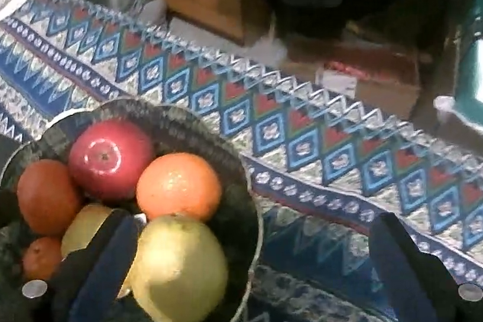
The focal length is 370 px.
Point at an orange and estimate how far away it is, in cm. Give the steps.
Position in the image: (179, 184)
Edge pixels: (136, 185), (221, 187)
Size in pixels = sqrt((221 - 136)**2 + (187 - 185)**2) = 85 px
Physical size ~ 6.4 cm
Distance from the camera = focal length * physical size / size in pixels = 370 * 6.4 / 85 = 27.9 cm
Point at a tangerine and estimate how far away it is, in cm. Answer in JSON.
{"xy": [48, 195], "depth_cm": 25.7}
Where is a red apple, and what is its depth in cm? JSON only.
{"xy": [113, 152], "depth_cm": 27.3}
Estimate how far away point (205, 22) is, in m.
0.896
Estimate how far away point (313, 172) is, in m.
0.309
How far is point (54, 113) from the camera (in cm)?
36.3
